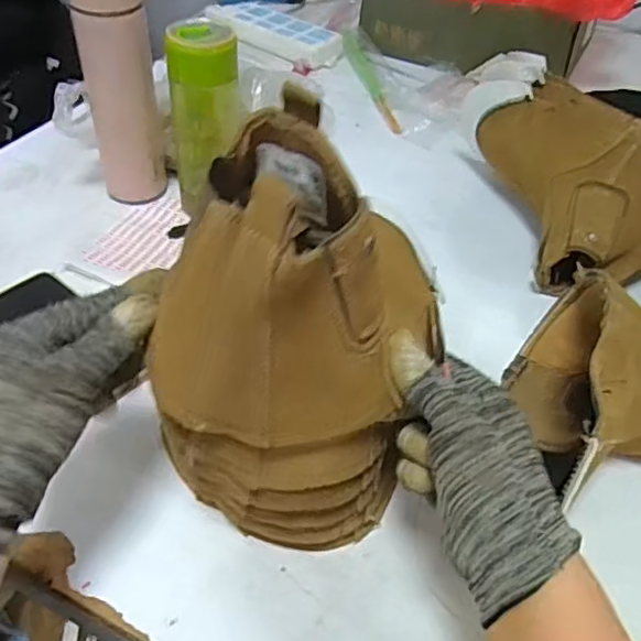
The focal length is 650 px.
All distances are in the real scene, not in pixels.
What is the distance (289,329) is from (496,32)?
2.626 ft

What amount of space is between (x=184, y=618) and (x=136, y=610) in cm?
3.1

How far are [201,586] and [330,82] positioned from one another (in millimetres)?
773

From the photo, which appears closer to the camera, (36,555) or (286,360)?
(286,360)

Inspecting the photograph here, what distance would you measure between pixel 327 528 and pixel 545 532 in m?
0.156

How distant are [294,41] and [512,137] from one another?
434mm

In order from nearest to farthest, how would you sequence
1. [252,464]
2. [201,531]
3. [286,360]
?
[286,360] → [252,464] → [201,531]

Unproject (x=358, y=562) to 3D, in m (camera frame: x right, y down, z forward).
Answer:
(0.025, 0.161, 0.435)

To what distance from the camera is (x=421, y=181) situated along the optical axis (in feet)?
2.693

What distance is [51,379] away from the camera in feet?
1.054

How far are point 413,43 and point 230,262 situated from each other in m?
0.846

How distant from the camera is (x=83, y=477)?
0.465 meters

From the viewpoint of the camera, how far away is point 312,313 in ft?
0.959

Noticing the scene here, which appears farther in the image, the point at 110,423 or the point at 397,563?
the point at 110,423

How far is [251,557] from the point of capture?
1.416ft

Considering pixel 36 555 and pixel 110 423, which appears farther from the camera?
pixel 110 423

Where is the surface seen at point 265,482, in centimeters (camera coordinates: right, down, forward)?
(-3.1, 9.1, 36.8)

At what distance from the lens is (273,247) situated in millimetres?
265

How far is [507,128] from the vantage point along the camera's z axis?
2.319ft

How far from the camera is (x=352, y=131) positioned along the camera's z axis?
868 mm

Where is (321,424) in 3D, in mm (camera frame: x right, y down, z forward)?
(0, 53, 335)

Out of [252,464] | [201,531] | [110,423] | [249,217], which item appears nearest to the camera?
[249,217]

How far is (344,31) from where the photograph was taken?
1092 millimetres
